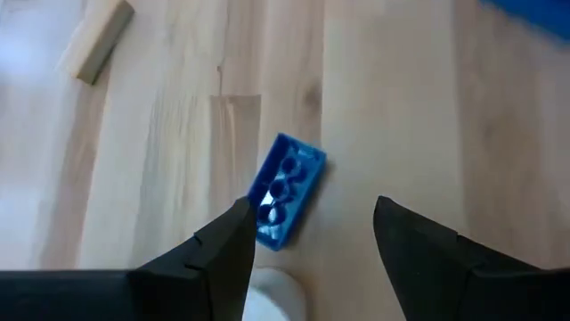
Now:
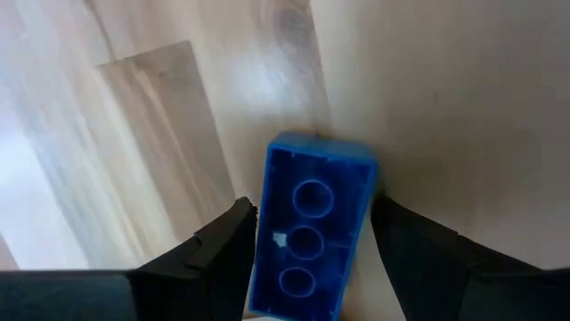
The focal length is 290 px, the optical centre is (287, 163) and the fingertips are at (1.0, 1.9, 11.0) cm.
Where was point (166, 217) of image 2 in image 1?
[208, 201]
